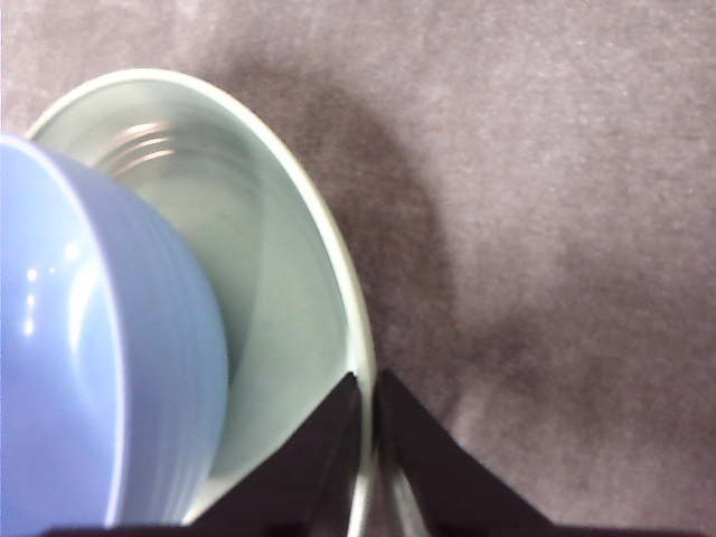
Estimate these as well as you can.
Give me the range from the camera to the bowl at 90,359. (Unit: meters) approx. 0.177 m
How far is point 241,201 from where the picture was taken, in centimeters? approx. 16.0 cm
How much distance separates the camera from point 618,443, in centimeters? approx. 11.1 cm
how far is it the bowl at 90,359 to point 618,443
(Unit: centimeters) approx. 16.6 cm
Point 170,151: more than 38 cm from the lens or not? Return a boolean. false
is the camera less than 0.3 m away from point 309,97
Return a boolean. true
